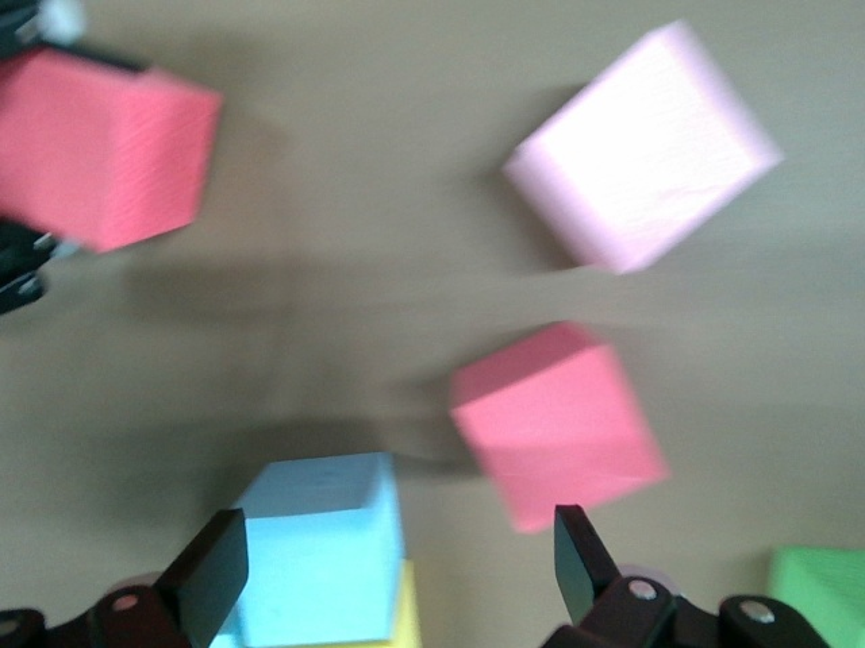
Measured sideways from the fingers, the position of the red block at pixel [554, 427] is 5.7 cm right.
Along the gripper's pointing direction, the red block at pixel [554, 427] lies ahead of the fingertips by 3.9 cm.
